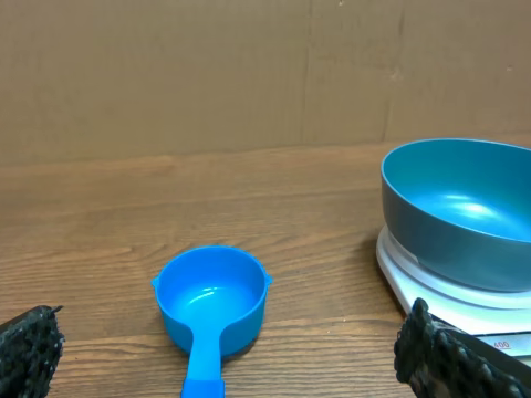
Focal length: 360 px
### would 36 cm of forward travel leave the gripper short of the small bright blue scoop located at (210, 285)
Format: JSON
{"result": false}

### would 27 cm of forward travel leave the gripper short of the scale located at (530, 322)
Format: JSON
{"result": false}

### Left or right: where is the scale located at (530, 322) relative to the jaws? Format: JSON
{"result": "right"}

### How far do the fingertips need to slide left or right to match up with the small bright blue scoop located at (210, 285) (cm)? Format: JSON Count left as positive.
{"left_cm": 2.2}

